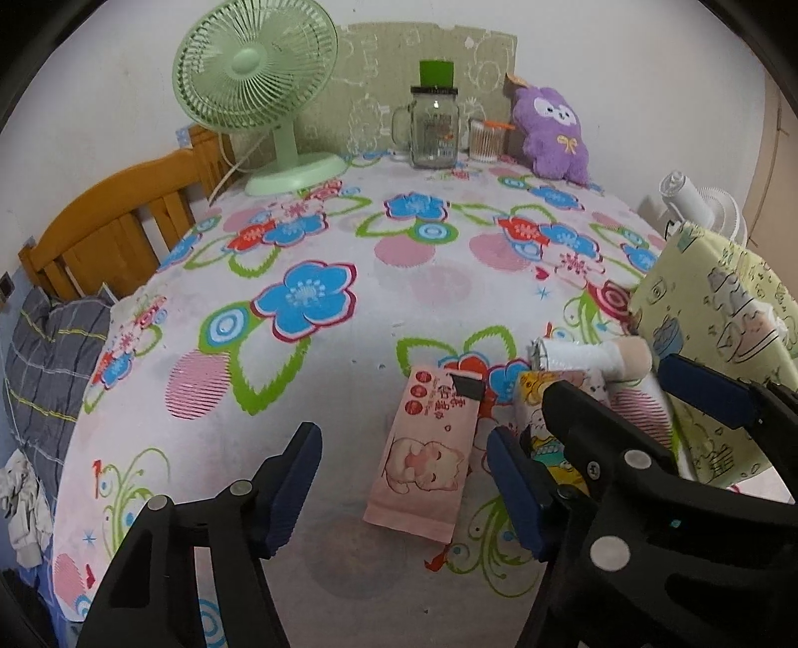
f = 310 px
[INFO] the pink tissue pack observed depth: 12.3 cm
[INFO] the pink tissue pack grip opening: 3.8 cm
